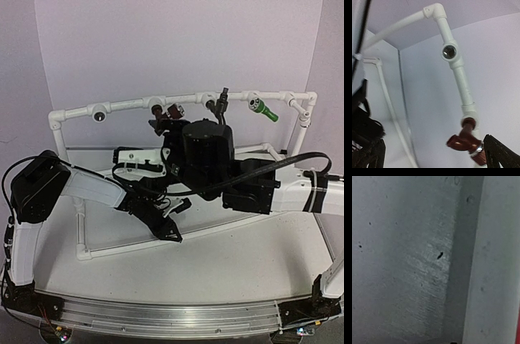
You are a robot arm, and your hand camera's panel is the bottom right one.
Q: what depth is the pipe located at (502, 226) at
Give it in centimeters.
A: Roughly 9.4 centimeters
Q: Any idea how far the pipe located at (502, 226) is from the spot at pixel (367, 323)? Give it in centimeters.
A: Roughly 5.9 centimeters
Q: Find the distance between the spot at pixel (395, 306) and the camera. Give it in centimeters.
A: Roughly 9.9 centimeters
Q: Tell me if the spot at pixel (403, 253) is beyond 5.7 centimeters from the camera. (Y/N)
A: Y
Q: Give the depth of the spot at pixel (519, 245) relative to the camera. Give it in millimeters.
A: Roughly 92 millimeters
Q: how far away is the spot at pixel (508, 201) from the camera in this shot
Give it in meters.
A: Roughly 0.094 meters
